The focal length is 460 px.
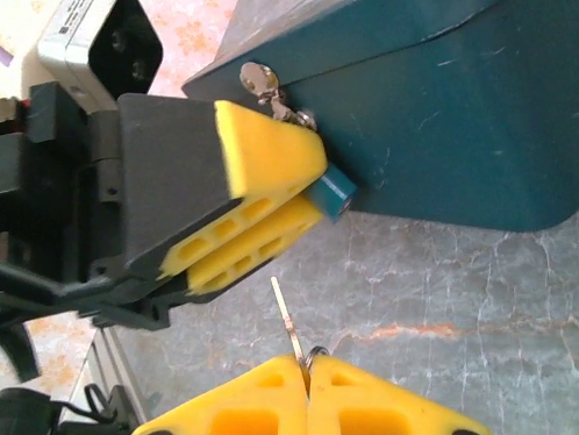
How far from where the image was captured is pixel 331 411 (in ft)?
0.229

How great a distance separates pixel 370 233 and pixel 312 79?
0.149 m

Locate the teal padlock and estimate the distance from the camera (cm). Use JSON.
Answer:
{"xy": [337, 191], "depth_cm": 15.3}

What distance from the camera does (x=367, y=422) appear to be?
7.2 cm

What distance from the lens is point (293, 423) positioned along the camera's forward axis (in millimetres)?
67

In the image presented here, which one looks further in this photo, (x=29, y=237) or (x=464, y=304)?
(x=464, y=304)

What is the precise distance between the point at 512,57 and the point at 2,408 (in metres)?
0.453

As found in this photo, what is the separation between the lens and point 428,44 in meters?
0.095

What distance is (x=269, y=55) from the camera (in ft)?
0.453

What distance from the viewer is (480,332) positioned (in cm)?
18.8

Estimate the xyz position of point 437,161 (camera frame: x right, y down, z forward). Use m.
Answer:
(0.040, -0.015, 0.121)

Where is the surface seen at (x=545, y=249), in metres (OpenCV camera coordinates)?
(0.102, 0.013, 0.176)

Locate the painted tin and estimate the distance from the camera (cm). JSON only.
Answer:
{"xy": [480, 85], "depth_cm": 9.6}

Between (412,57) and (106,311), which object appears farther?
(106,311)

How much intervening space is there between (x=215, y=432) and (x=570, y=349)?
0.142 meters

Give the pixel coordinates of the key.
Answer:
(287, 316)

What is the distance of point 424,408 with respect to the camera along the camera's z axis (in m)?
0.070

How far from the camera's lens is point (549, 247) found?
0.572ft

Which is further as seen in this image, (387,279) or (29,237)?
(387,279)

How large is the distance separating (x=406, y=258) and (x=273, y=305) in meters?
0.126
